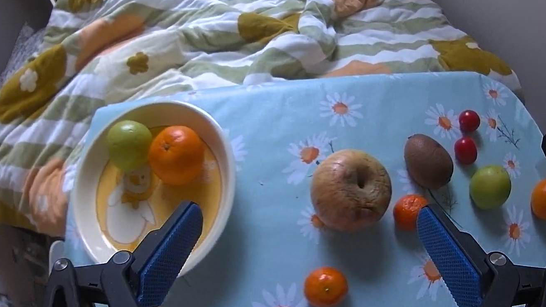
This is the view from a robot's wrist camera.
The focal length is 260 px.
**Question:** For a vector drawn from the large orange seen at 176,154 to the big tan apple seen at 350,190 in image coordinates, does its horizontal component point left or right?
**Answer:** Right

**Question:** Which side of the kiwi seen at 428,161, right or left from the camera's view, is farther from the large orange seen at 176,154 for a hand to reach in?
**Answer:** Right

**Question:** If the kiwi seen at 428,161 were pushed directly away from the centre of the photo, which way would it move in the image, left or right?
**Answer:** Right

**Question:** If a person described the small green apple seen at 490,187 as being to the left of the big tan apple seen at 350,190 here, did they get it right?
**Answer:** No

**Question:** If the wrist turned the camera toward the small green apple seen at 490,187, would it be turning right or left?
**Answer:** Right

